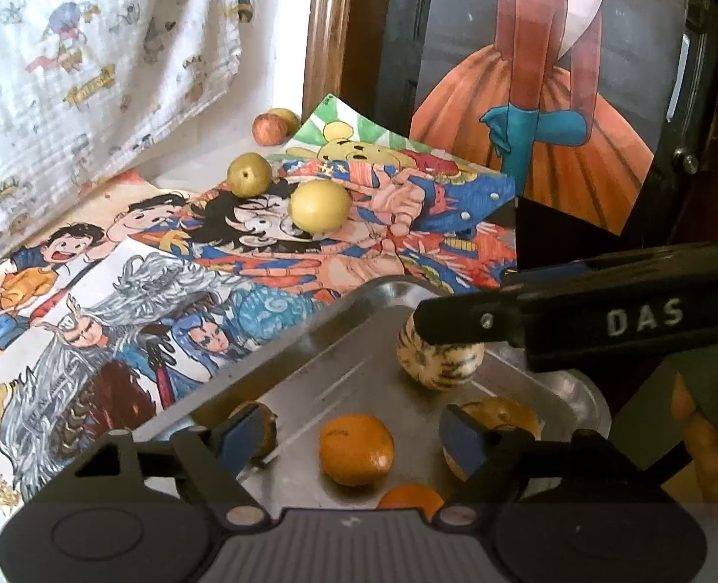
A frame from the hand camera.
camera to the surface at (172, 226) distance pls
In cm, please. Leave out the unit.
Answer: 34.6
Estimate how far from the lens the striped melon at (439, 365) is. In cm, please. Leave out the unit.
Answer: 19.3
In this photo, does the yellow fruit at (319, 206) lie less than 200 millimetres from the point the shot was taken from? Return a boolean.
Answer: False
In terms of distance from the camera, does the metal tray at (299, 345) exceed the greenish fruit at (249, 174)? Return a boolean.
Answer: False
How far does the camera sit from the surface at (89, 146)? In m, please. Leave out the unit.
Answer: 0.306
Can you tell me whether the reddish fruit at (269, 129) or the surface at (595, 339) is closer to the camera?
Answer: surface at (595, 339)
